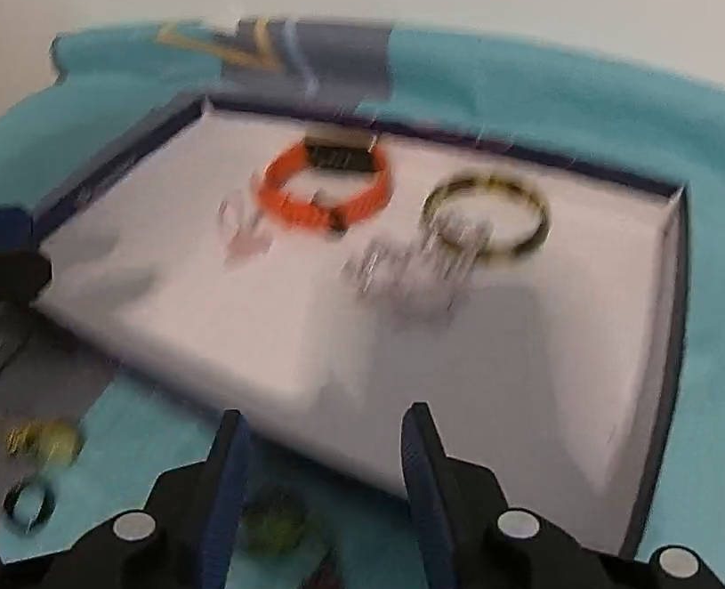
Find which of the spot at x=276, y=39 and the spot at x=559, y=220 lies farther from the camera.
That would be the spot at x=276, y=39.

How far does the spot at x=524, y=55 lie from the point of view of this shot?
Somewhere near 32.2cm.

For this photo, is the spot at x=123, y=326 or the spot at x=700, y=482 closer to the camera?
The spot at x=700, y=482, by the look of it.

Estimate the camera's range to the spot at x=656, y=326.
Depth: 20.2cm.

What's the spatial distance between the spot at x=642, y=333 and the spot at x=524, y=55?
Close to 20.8cm.

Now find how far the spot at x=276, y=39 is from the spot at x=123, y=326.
approx 27.9cm

